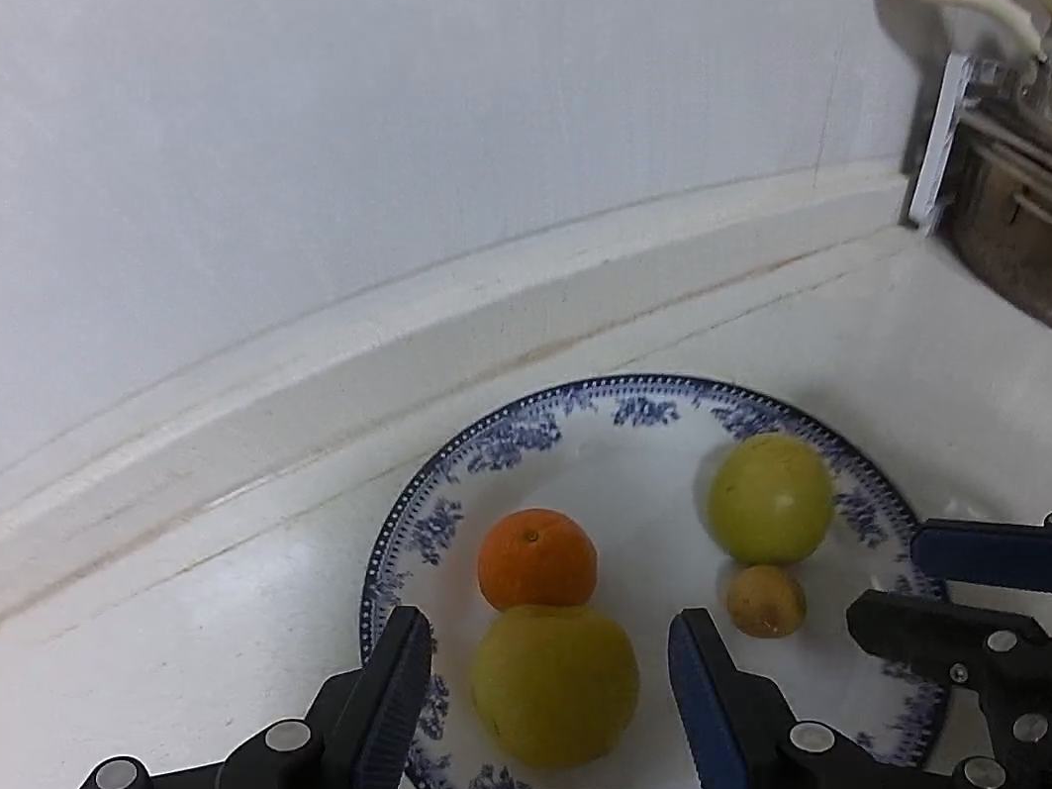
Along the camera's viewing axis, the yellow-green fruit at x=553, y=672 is 0.15m out.
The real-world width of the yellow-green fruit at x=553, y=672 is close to 0.05m.
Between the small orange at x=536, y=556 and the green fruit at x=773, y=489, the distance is 0.08m.
